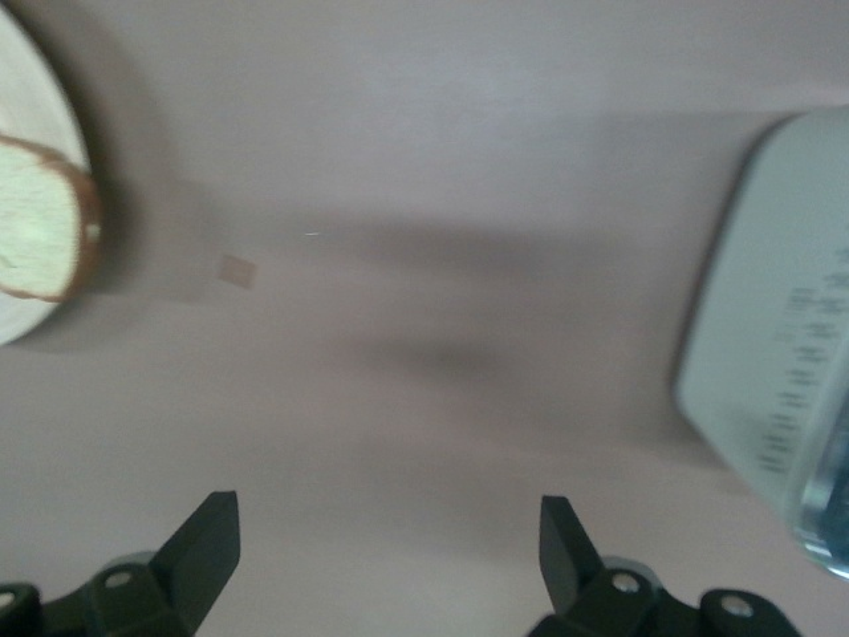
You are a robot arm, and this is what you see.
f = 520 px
<question>How far are you from the toaster near (778,400)? Measure from the fingertips. Reply in plain English.</question>
<answer>The straight-line distance between the gripper tips and the toaster near (778,400) is 24 centimetres.</answer>
<question>How far sideways must you move the gripper to be aligned with the bread near (40,219)? Reply in plain English.</question>
<answer>The lateral move that lines the hand up with the bread near (40,219) is 30 centimetres to the left.</answer>
<question>What forward distance along the tool axis separates the fingertips from the bread near (40,219)? Reply in plain English.</question>
<answer>The forward distance from the fingertips along the gripper's axis to the bread near (40,219) is 26 centimetres.</answer>
